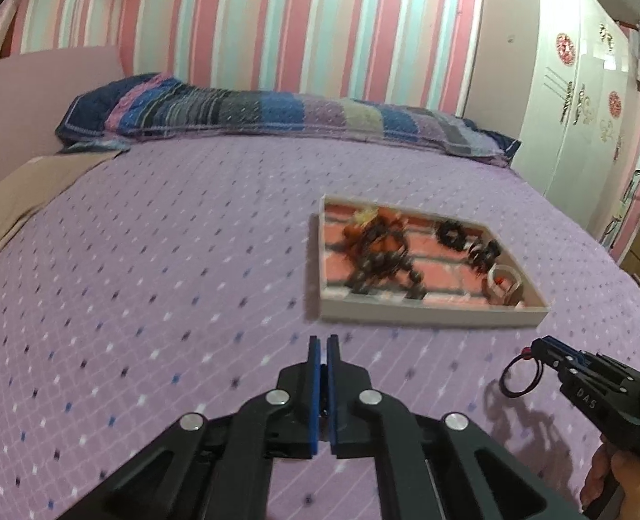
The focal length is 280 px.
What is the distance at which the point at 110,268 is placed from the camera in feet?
0.98

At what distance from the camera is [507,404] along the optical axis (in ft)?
0.68

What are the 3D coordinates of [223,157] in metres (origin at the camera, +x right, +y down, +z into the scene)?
(-0.265, -0.284, 0.704)

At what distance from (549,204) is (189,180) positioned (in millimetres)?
1302

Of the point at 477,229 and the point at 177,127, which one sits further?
the point at 177,127

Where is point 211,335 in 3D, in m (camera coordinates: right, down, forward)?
(-0.106, 0.073, 0.249)

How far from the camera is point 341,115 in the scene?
99.1cm

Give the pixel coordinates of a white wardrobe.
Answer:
[583, 108]

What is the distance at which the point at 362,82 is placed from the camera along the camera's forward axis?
4.702 ft

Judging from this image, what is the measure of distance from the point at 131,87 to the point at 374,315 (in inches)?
57.66

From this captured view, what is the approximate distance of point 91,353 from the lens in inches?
7.72

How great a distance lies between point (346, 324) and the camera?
28.6 cm

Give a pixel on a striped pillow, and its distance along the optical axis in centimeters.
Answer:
[275,113], 94.0 centimeters

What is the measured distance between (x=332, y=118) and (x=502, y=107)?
3.560ft

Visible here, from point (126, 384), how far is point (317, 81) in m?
1.69

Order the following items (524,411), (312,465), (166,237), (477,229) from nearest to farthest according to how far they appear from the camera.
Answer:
(312,465) → (524,411) → (166,237) → (477,229)

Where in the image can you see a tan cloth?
(26, 190)

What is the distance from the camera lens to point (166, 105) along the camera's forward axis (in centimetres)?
89.8

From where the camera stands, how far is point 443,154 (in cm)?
110.7

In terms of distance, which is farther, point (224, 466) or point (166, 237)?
point (166, 237)

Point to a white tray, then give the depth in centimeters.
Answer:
(429, 317), 28.6 centimeters
